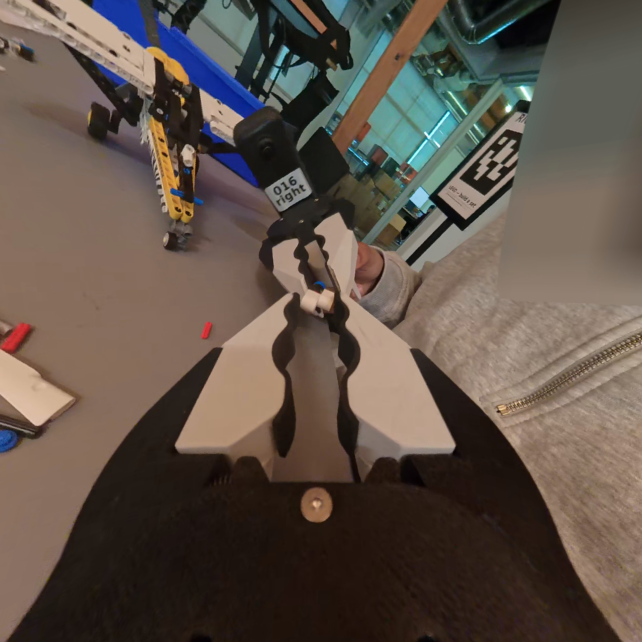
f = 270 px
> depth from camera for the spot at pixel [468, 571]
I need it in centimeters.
4.3 centimeters
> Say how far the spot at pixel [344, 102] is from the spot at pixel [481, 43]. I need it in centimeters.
202.2 centimeters
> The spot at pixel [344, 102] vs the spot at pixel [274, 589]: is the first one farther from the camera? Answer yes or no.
Yes
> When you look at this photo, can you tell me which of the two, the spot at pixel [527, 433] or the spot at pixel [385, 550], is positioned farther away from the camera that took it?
The spot at pixel [527, 433]
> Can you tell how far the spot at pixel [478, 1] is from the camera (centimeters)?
277.6 centimeters
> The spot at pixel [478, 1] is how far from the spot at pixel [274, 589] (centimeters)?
460.9 centimeters
